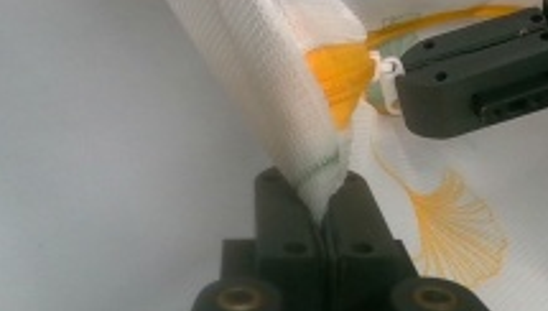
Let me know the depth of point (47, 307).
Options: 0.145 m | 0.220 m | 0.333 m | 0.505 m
0.145 m
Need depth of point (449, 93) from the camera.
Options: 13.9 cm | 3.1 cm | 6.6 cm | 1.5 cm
13.9 cm
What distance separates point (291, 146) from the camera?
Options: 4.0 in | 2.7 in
4.0 in
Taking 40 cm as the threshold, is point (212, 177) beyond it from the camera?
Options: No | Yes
No
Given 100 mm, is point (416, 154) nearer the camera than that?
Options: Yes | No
No
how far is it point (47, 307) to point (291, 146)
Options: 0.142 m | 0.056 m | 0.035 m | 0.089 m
0.089 m
